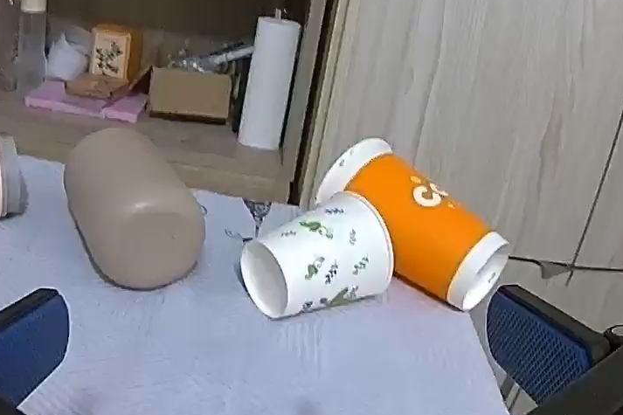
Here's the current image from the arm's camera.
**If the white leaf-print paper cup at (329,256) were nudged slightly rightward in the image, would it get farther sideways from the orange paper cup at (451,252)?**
no

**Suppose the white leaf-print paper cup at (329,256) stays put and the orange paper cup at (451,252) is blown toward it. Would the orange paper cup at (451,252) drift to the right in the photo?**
no

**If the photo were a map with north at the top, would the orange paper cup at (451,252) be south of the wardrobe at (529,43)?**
yes

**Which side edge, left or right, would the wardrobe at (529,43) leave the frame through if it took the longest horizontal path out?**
left

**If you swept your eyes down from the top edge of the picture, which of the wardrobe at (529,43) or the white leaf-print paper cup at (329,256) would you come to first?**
the wardrobe

